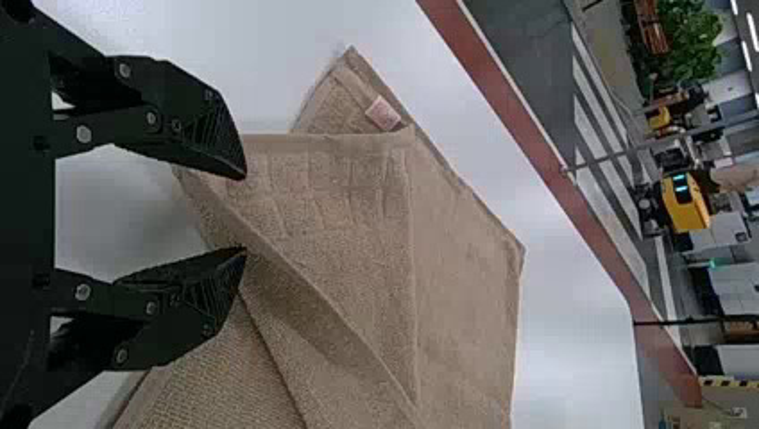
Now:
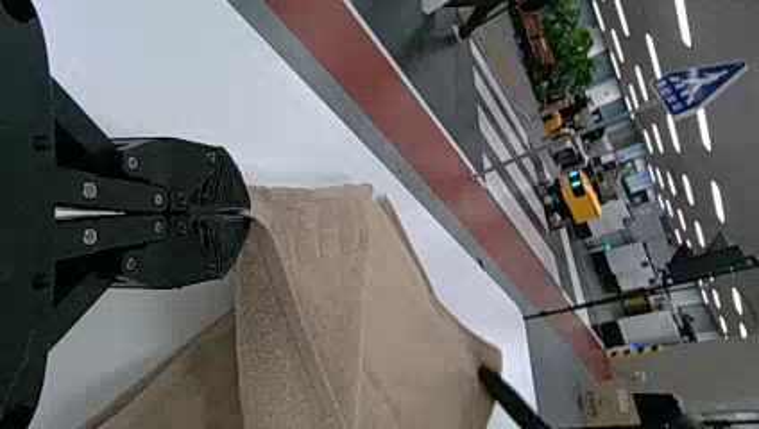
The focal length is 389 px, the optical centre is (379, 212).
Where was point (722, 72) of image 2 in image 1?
out of view
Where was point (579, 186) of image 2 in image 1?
[684, 192]
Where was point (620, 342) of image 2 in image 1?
[717, 371]
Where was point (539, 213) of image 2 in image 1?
[633, 217]
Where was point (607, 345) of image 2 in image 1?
[700, 372]
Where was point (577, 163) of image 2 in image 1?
[684, 166]
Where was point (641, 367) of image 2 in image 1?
[743, 403]
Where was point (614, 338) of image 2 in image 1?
[710, 366]
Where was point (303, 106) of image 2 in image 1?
[452, 75]
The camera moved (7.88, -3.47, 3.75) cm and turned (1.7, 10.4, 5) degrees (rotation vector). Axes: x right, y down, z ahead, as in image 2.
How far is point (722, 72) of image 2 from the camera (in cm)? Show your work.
Match in image 1: out of view, so can't triangulate
Depth by eye ~ 256.3 cm
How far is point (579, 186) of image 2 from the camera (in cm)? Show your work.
Match in image 1: (684, 192)
Lens distortion: small
Corrected for the turn = (684, 192) rotated by (-1.7, -10.4, -5) degrees = (581, 184)
Disparity in x = 581 - 579 = 2 px, too small to triangulate
Depth by eye ~ 562.1 cm
